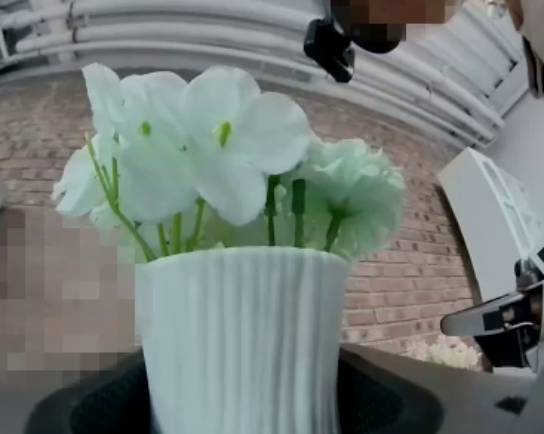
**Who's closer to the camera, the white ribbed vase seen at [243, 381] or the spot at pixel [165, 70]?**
white ribbed vase seen at [243, 381]

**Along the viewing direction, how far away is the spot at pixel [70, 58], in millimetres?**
1056

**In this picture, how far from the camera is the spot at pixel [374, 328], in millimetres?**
708

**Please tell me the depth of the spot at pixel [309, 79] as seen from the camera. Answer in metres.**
1.38

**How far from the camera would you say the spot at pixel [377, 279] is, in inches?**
32

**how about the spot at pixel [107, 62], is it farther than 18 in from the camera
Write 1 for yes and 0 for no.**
1

